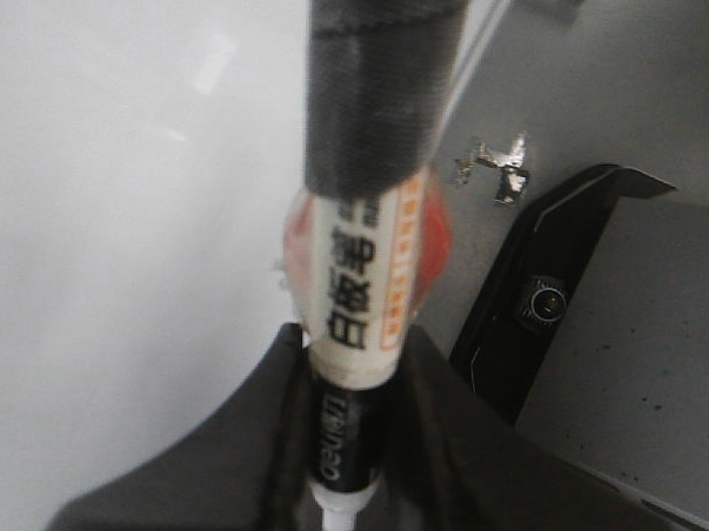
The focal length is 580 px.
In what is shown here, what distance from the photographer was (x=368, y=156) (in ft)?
0.225

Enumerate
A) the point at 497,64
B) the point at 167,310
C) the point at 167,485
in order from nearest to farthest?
the point at 167,485 → the point at 167,310 → the point at 497,64

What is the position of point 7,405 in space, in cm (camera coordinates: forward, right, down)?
(21.5, -12.6, 5.1)

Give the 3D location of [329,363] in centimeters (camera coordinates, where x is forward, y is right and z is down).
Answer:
(8.9, -0.4, 1.5)

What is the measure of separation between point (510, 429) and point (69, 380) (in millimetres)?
202

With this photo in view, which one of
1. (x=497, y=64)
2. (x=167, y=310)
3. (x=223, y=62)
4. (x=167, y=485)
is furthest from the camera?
(x=497, y=64)

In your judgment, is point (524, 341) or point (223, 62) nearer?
point (223, 62)

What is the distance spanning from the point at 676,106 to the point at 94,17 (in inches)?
39.35

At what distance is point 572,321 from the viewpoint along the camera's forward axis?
80.7 cm

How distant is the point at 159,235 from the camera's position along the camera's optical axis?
233 mm

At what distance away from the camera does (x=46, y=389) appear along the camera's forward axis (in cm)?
22.4

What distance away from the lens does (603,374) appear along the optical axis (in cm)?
69.5

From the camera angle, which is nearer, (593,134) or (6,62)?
(6,62)

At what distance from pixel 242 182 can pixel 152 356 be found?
0.277 feet

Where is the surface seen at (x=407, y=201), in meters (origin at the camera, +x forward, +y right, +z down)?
(0.073, 0.007, -0.008)

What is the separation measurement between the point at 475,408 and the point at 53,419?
0.666 feet

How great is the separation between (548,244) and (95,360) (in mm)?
770

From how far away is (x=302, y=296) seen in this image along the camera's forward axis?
8.8cm

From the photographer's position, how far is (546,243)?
2.924 feet

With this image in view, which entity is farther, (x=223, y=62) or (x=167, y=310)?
(x=167, y=310)

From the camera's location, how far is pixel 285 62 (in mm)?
235

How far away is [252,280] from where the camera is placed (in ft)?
0.897

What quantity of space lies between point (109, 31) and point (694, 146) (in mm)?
1007
